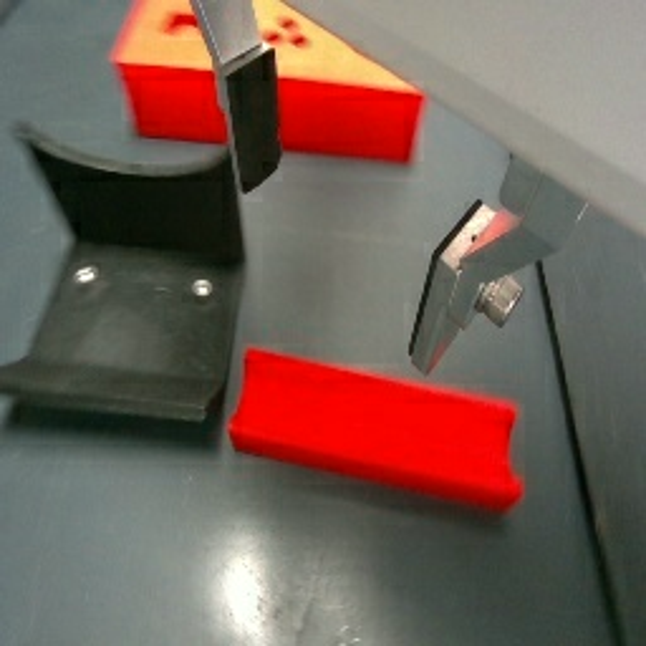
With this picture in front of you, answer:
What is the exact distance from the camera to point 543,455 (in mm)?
226

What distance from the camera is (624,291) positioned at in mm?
230

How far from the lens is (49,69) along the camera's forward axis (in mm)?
360

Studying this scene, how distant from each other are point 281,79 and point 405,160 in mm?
110

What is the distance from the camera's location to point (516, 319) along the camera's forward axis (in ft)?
0.870

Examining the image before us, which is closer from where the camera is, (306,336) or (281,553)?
(281,553)

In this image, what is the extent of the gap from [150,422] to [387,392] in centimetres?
13.5

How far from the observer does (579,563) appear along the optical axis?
0.202m

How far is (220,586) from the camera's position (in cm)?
19.1

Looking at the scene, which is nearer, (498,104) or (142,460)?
(498,104)

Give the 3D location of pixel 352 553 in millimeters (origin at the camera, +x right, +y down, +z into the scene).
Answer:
(19, 88, 200)

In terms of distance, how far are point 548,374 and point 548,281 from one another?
52 mm

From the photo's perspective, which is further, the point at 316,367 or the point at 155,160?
the point at 155,160

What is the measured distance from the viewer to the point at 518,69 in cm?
6.0

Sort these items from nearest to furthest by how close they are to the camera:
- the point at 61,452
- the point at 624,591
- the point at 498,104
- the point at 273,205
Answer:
the point at 498,104 → the point at 624,591 → the point at 61,452 → the point at 273,205

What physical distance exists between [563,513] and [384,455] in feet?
0.342

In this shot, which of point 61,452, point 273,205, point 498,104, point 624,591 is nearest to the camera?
point 498,104

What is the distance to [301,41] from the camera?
31.0 centimetres

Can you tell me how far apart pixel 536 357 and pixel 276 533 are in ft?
0.600

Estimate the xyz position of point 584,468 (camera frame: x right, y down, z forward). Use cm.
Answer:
(14.9, 6.0, 21.6)

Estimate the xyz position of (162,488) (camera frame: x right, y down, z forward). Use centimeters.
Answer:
(-8.2, 6.6, 21.0)

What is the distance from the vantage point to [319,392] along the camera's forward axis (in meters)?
0.220

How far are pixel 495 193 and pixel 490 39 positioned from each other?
0.283 meters
